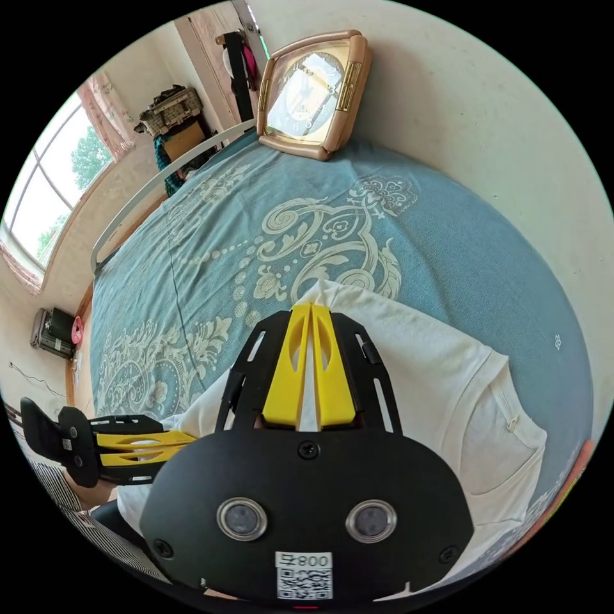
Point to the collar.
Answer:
[511,416]

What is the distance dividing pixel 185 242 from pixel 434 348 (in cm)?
43.3

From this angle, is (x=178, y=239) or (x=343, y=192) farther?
(x=178, y=239)

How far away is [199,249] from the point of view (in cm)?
27.4

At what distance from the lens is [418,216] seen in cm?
21.0

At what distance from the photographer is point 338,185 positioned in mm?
268

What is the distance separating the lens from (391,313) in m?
0.164

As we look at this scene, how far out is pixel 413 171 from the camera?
24.9 cm

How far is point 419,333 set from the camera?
152 millimetres

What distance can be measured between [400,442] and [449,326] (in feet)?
0.489

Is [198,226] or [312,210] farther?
[198,226]

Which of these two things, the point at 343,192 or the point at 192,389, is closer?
the point at 192,389

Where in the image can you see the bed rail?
(151, 183)

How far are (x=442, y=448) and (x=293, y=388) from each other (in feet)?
0.552

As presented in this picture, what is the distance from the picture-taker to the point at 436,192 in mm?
221

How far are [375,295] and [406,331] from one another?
47mm

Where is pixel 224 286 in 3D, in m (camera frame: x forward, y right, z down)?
(0.231, -0.117, -0.037)

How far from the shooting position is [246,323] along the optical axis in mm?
203

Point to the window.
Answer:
(58, 192)

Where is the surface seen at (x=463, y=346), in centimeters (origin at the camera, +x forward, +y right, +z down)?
(13.4, 14.9, 3.3)
